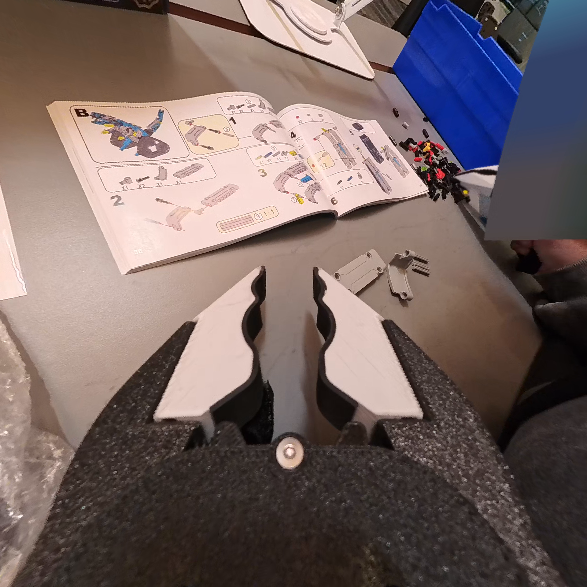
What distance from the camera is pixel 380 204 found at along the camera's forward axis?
0.275m

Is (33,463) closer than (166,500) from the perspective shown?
No

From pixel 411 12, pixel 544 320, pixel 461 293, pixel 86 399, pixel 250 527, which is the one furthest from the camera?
pixel 411 12

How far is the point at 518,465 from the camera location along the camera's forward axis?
7.39 inches

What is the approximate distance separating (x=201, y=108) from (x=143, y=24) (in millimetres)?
117

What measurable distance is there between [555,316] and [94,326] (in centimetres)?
45.9

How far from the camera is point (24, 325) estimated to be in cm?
11.4

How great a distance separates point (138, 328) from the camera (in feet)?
0.437

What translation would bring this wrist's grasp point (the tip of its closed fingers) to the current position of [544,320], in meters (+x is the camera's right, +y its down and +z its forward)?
(0.322, 0.049, 0.164)

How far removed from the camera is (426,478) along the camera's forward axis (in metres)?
0.048

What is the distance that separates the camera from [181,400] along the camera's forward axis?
6.6 cm

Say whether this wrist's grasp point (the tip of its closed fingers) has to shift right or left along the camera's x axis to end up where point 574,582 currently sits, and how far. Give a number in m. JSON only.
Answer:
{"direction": "right", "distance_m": 0.157}

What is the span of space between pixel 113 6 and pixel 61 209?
217 mm

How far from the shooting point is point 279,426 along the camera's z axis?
0.145m

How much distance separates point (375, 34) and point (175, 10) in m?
0.459

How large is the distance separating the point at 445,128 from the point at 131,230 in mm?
534

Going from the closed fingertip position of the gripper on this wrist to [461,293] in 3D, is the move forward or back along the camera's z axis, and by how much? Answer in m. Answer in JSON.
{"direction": "forward", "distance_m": 0.130}

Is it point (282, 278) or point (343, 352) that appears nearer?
point (343, 352)

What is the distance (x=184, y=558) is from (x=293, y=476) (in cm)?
2.1

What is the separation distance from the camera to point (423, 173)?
352 millimetres

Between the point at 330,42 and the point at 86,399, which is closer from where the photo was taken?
the point at 86,399

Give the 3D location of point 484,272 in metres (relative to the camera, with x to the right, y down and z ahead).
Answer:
(0.253, -0.027, 0.325)

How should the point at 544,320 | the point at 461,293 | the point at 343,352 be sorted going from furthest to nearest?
the point at 544,320 → the point at 461,293 → the point at 343,352

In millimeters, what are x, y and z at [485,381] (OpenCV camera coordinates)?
(188, 86, 242)

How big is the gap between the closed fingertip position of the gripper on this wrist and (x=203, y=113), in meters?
0.153

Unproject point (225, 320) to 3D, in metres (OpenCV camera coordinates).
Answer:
(-0.026, 0.010, 0.094)

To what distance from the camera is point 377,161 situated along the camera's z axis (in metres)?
0.303
